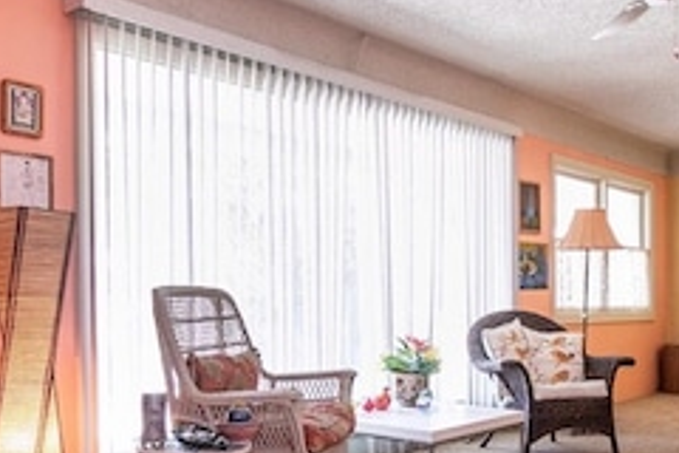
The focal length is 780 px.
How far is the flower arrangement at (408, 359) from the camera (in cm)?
428.9
